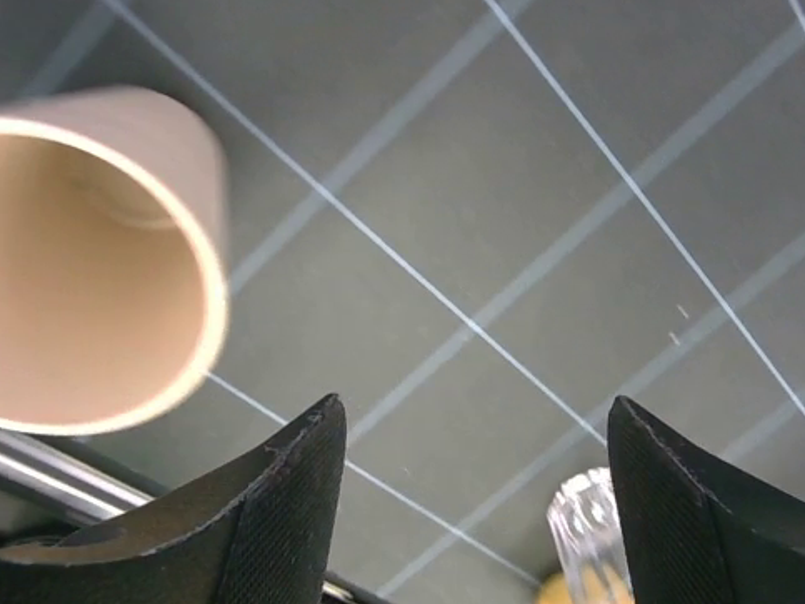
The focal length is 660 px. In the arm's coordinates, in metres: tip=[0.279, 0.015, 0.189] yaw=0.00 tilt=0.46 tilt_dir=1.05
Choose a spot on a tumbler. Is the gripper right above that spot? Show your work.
Tumbler: pixel (80, 261)
Where the gripper would land: (385, 201)
Error right in the picture ~ -0.117 m
Error up in the picture ~ 0.001 m
Picture right, in the arm's axes = (cos(yaw), sin(yaw)) = (cos(0.00), sin(0.00)) = (1.000, 0.000)
Picture up, in the arm's axes = (-sin(yaw), cos(yaw)) = (0.000, 1.000)
Move = error right * picture right + error up * picture up = -0.117 * (1.000, 0.000) + 0.001 * (0.000, 1.000) = (-0.117, 0.001) m
New position = tip + move = (0.279, 0.015) + (-0.117, 0.001) = (0.162, 0.016) m
Distance to move = sqrt((-0.117)**2 + 0.001**2) = 0.117 m
Lined up (within 0.02 m)? 0.117 >= 0.02, so no
